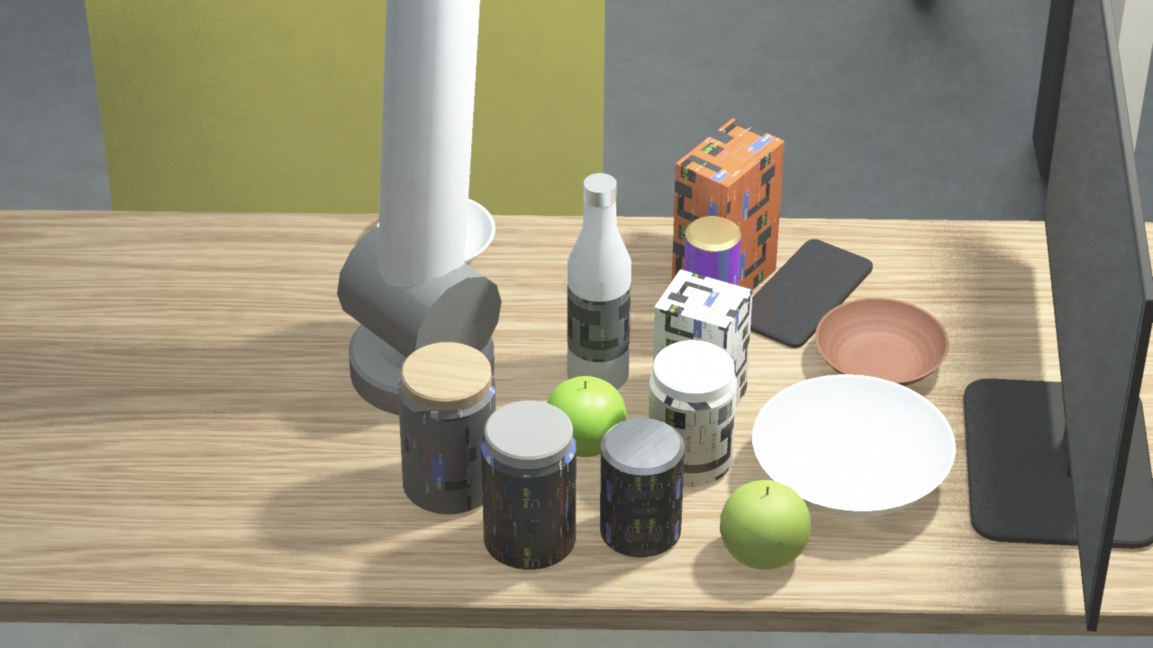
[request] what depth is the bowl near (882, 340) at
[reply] The depth is 2.65 m.
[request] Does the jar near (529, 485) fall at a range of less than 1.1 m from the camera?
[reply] No.
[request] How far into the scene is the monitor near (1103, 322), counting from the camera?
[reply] Roughly 2.23 m from the viewpoint.
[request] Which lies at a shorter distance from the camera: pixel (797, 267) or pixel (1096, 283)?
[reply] Pixel (1096, 283) is nearer.
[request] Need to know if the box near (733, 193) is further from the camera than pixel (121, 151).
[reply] No.
